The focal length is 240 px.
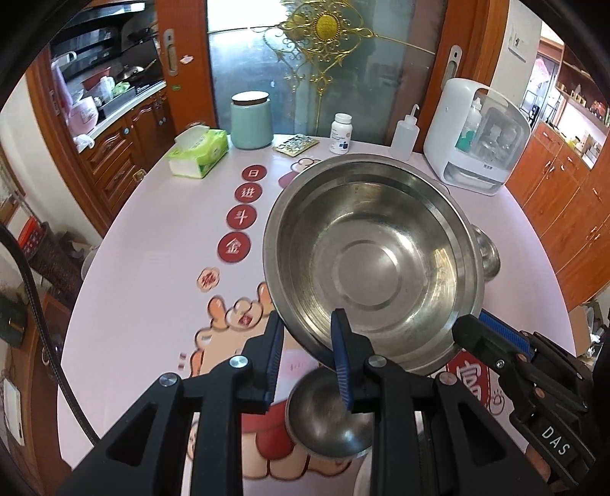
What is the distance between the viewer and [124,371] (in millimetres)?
236

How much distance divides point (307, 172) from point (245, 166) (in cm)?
41.0

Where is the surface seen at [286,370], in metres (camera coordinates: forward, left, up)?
(0.268, 0.021, -0.138)

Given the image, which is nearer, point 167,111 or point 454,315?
point 454,315

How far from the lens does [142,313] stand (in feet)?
0.95

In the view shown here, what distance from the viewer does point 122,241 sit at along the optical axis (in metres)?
0.36

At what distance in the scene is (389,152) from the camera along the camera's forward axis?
0.57 m

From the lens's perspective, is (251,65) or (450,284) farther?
(251,65)

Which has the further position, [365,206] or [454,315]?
[365,206]

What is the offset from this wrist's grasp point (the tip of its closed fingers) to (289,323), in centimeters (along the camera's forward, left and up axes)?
(-1.9, 0.6, 0.3)

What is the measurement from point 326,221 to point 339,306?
6.1 centimetres

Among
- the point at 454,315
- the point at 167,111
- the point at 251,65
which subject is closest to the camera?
the point at 454,315

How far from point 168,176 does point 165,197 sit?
3.27 inches

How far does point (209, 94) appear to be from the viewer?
1.634 ft

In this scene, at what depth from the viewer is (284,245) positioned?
0.14 m

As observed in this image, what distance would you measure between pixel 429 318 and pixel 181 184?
1.720ft

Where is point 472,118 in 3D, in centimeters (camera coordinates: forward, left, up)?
(36.9, -40.0, 33.3)

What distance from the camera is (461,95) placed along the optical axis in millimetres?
341

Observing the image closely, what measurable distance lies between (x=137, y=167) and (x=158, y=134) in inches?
14.08

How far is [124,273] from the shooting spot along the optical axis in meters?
0.32

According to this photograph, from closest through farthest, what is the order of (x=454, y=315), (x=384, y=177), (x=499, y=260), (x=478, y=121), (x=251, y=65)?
(x=454, y=315) < (x=384, y=177) < (x=499, y=260) < (x=478, y=121) < (x=251, y=65)

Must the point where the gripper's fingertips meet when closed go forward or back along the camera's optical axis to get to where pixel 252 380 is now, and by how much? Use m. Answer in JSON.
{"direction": "back", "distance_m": 0.057}

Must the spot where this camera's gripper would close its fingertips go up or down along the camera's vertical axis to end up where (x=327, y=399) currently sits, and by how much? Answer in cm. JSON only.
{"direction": "down", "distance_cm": 11.5}

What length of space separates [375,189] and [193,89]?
25.09 inches

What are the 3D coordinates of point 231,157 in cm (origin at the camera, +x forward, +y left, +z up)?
(52.2, 17.8, 25.1)

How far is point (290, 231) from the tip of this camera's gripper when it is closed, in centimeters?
5.4

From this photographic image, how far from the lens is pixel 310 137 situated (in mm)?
580
